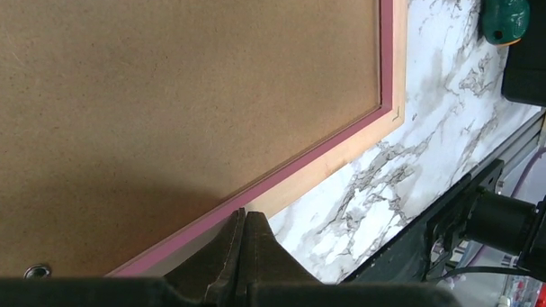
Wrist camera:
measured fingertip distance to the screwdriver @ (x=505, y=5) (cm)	29.4
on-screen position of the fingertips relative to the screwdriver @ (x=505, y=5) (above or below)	below
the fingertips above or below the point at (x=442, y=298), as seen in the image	above
